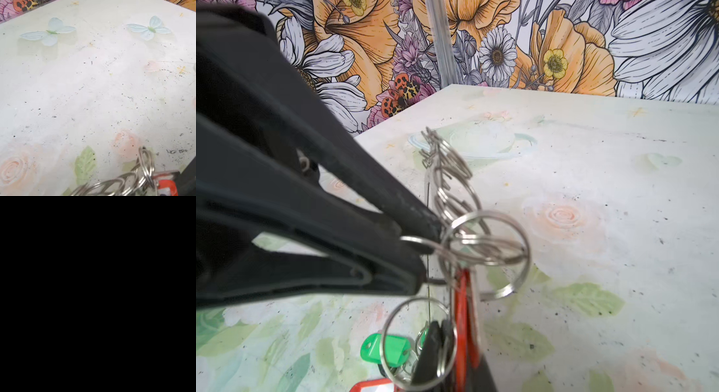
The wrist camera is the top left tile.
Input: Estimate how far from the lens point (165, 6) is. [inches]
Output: 21.2 in
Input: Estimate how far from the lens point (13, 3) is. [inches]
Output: 22.2 in
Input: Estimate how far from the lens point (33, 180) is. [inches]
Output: 10.6 in
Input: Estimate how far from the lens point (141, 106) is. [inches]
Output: 12.5 in
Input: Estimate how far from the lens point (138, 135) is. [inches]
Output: 11.2 in
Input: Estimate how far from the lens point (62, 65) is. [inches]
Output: 16.0 in
